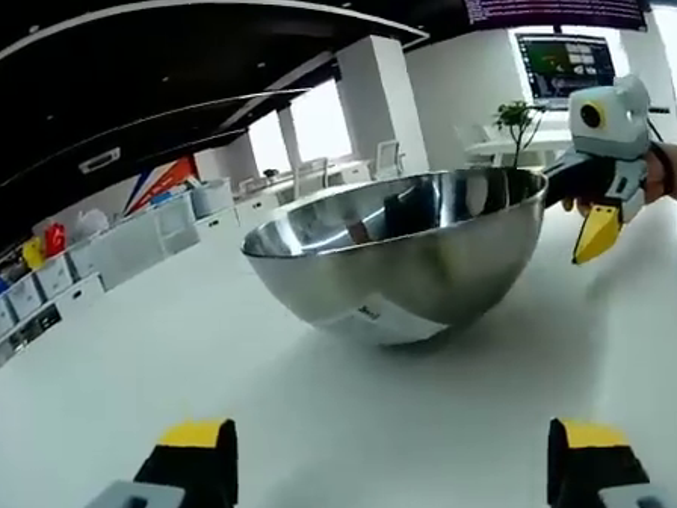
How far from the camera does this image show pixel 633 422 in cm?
7.8

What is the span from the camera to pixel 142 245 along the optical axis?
3.889ft

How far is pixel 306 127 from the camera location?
5450mm

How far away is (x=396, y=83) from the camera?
12.868 ft

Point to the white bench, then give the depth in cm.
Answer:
[401, 463], 11.5 cm

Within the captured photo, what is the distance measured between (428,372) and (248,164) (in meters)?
6.884

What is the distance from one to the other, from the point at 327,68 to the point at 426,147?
2.146 m

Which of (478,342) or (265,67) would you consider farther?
(265,67)

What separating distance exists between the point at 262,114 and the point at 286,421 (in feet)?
21.456

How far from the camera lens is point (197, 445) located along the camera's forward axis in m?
0.080

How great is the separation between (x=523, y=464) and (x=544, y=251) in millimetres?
229

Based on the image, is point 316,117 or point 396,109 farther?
point 316,117

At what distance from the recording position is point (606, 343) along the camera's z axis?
12.8 centimetres

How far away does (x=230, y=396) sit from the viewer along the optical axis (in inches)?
7.77

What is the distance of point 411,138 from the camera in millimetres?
4164

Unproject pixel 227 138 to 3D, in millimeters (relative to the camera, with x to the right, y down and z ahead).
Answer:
(-2494, -2499, 6379)

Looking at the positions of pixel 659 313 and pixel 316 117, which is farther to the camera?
pixel 316 117

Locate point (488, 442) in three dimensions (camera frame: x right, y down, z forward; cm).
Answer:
(6.2, 8.1, 10.9)

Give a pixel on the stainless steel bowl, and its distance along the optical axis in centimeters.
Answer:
(401,247), 11.6 centimeters
